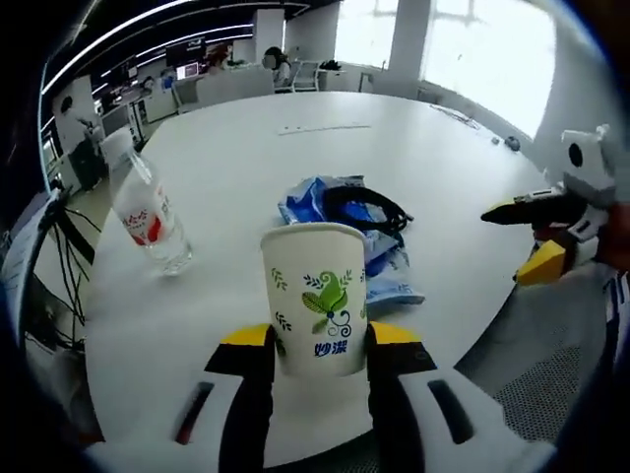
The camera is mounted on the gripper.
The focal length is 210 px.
Q: Determine whether the spot at pixel <496, 210> is located at a distance greater than 9 centimeters from the camera.
A: yes
Q: depth from camera for the spot at pixel <379, 64>
(in centimeters)
A: 256 centimeters
Q: What distance is there between the spot at pixel <315, 151> and the spot at pixel <150, 242> in centimeters?
A: 36 centimeters
Q: Which one's nearer, the spot at pixel <315, 151> or the spot at pixel <150, 242>?
A: the spot at pixel <150, 242>
Q: What is the direct line distance between the spot at pixel <458, 315> and the spot at pixel <248, 286> in centimeters?
A: 25 centimeters
Q: What is the distance between the camera and the spot at pixel <373, 248> in centimeters?
A: 21 centimeters
Q: What distance separates the spot at pixel <248, 286> from the camera in centimeters?
A: 21 centimeters
Q: What's the distance to the spot at pixel <458, 315> from the camera position in centimeters?
A: 20 centimeters
